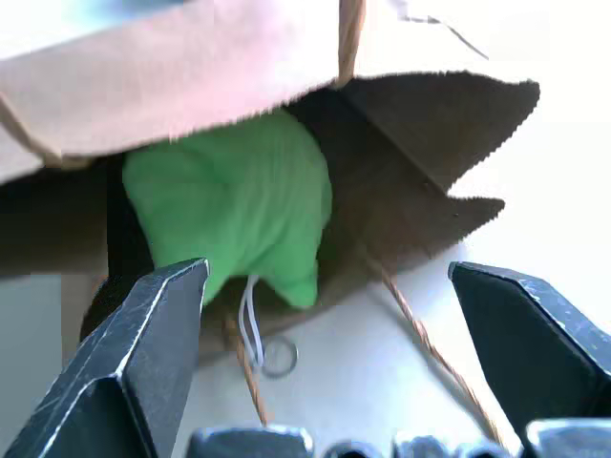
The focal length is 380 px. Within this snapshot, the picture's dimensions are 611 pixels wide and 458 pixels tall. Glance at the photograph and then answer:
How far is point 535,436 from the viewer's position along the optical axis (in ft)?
0.17

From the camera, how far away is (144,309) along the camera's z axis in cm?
6.8

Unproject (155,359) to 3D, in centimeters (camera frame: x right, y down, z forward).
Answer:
(-2.5, 2.3, 6.5)

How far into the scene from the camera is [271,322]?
15.8 cm

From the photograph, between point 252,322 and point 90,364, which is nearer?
point 90,364

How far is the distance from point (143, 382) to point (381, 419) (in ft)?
0.35

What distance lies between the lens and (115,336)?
0.06 m

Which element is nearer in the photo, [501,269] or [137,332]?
[137,332]

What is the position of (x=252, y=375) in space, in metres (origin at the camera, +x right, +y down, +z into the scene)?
(-0.019, 0.058, 0.147)

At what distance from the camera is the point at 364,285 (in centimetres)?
16.4

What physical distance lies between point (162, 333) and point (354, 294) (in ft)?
0.35

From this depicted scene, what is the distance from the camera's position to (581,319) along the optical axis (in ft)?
0.22

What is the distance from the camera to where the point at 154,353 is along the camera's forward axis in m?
0.07

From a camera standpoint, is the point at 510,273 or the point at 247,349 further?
the point at 247,349

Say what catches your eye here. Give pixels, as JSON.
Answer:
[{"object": "light-green plush toy", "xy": [230, 200]}]

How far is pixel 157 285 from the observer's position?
0.07m

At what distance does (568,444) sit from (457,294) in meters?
0.05
